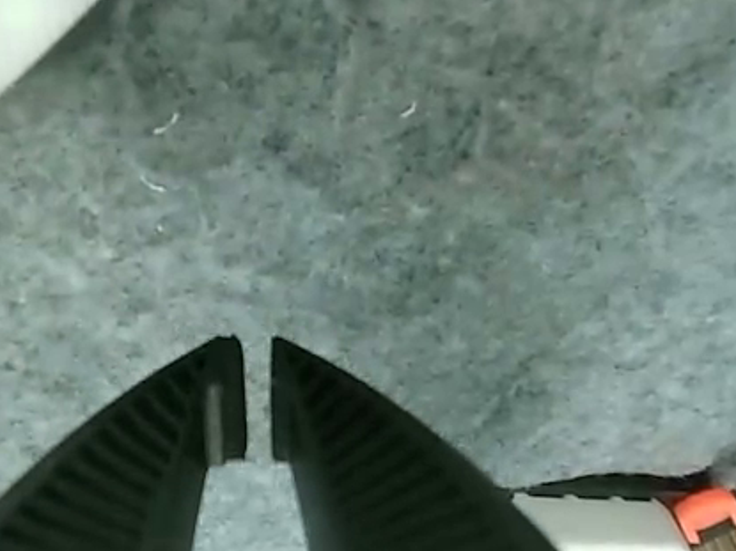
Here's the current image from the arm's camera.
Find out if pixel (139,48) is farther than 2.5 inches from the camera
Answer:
yep
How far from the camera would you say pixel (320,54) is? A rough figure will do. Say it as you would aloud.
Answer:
five inches
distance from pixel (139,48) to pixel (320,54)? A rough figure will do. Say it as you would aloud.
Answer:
one inch
